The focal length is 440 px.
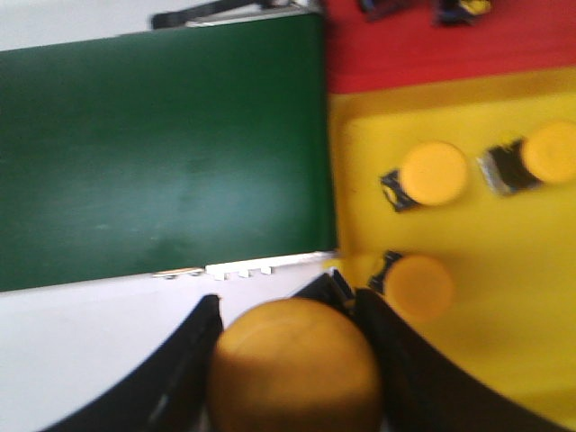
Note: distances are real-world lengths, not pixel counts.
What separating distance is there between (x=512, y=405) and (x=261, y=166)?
0.21m

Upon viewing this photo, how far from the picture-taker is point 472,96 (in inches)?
12.66

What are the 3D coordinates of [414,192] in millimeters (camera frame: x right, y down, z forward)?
(74, -8, 252)

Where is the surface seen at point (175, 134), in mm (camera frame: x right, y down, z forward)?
(-66, -43, 270)

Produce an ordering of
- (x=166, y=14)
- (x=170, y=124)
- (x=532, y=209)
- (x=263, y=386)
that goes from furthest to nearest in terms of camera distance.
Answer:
1. (x=532, y=209)
2. (x=166, y=14)
3. (x=170, y=124)
4. (x=263, y=386)

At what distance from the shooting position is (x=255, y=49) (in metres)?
0.27

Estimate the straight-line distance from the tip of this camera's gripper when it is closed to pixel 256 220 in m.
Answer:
0.15

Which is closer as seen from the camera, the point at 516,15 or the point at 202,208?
the point at 202,208

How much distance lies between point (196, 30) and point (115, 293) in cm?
19.9

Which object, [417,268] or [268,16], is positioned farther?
[268,16]

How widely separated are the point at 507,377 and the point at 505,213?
115 mm

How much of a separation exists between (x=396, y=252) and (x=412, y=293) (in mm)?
78

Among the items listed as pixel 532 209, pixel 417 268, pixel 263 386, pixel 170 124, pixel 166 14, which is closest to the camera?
pixel 263 386

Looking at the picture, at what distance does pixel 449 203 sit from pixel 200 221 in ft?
0.60

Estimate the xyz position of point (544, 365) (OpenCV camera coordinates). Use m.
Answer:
(0.181, 0.112, 0.313)

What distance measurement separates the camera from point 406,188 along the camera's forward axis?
0.26 metres

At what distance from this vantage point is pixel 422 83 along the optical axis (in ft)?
1.00

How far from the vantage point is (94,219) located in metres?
0.27

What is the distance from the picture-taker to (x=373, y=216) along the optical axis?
0.33 m

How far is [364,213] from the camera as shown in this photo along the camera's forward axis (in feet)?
1.07

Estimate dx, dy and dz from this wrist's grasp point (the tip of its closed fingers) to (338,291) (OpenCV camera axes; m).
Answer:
(0.012, -0.008, 0.006)

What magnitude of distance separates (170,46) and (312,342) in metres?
0.24

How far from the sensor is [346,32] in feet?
1.11

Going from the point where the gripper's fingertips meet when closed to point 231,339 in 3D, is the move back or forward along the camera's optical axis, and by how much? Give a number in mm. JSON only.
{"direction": "back", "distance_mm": 27}

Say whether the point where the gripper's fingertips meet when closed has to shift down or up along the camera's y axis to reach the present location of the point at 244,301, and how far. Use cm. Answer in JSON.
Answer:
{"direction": "down", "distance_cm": 4.0}

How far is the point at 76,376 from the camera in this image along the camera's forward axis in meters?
0.33

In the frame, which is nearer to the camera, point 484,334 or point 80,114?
point 80,114
